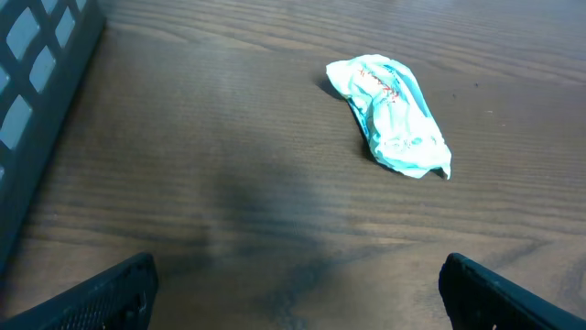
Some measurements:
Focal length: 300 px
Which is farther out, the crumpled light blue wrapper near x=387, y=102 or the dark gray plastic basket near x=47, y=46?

crumpled light blue wrapper

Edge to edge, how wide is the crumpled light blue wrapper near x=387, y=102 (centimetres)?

4.9

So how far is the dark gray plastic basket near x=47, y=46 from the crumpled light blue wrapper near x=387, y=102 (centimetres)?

20.7

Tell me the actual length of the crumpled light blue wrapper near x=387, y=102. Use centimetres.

10.3

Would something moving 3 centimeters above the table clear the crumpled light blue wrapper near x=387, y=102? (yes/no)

No

